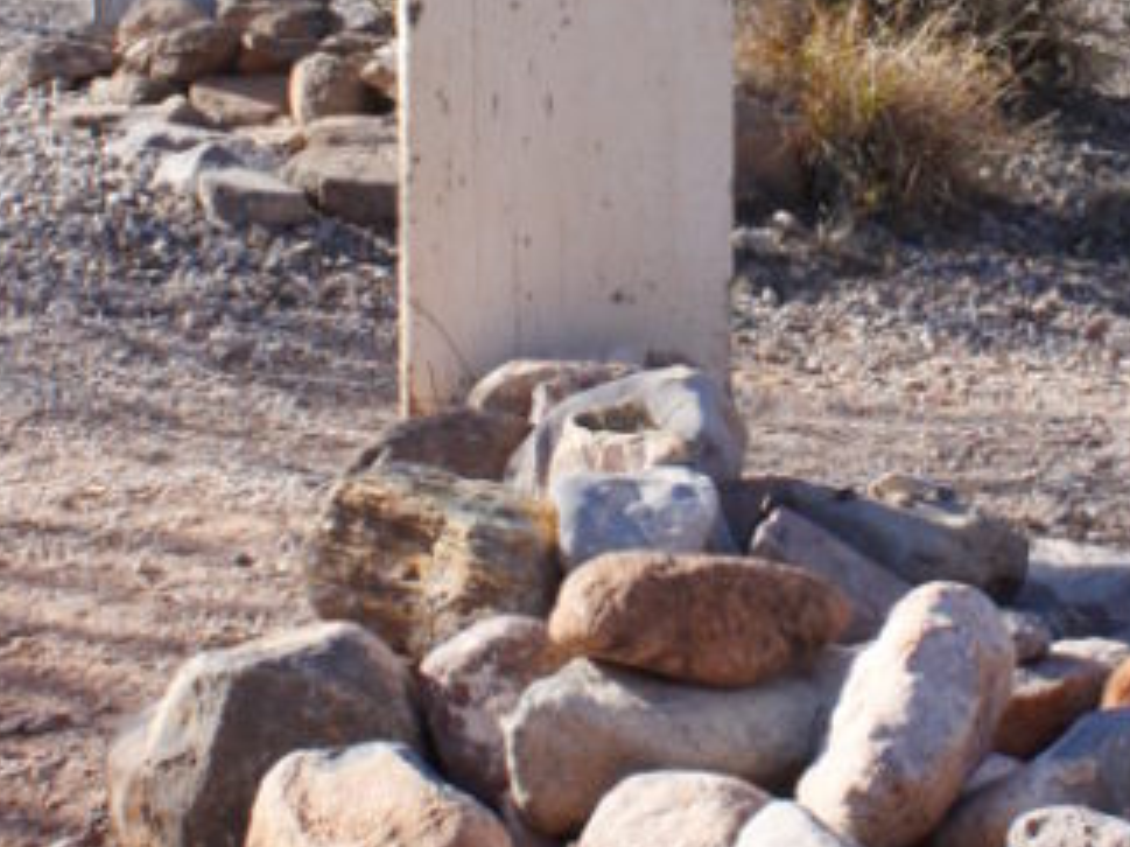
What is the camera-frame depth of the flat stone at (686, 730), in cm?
324.0
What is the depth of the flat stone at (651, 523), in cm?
369.7
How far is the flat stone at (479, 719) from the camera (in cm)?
342.2
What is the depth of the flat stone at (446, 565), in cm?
376.6
